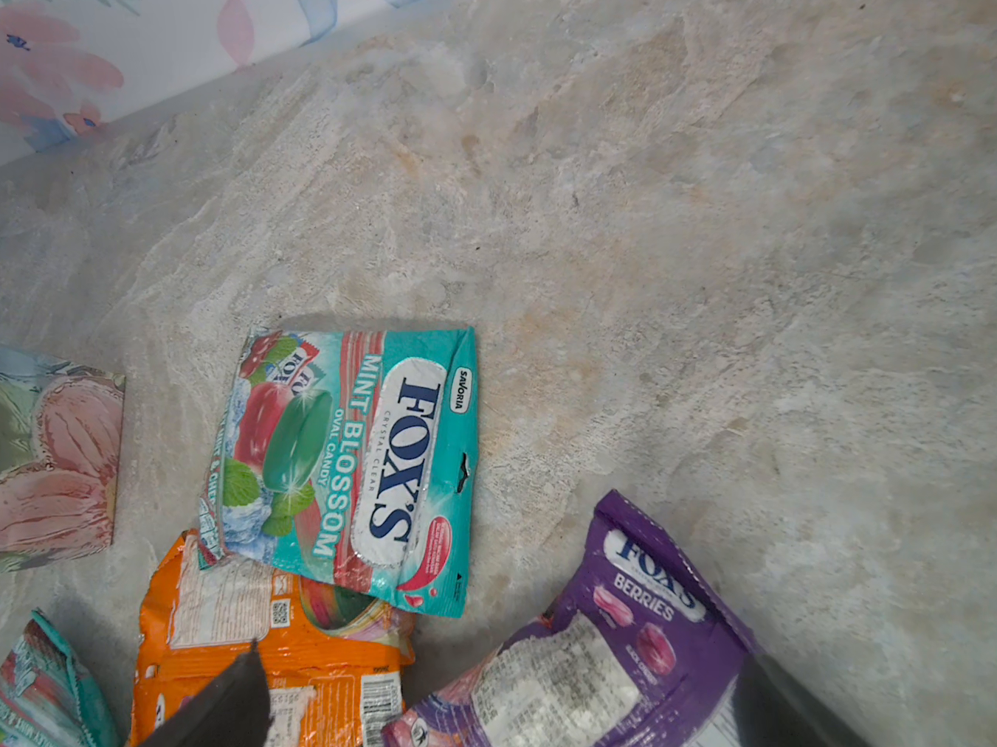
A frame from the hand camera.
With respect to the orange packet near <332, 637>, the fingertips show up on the right side of the frame.
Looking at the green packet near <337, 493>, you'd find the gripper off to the right in this shot.
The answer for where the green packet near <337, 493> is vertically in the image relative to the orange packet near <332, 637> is up.
